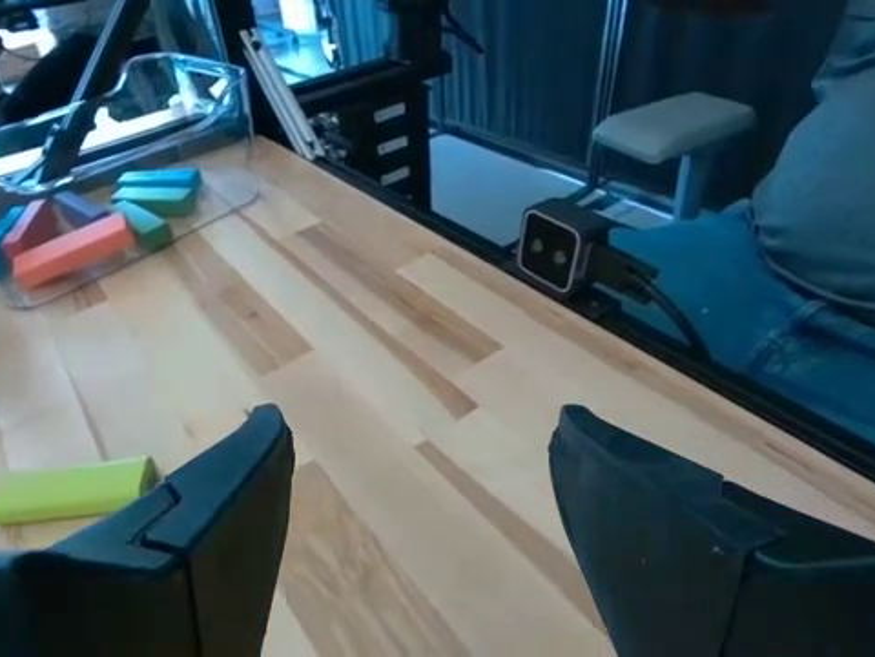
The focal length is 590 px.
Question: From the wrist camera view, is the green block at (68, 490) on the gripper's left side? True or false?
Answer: True.

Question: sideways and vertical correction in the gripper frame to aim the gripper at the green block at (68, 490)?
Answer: 6.0 inches left and 4.3 inches down.

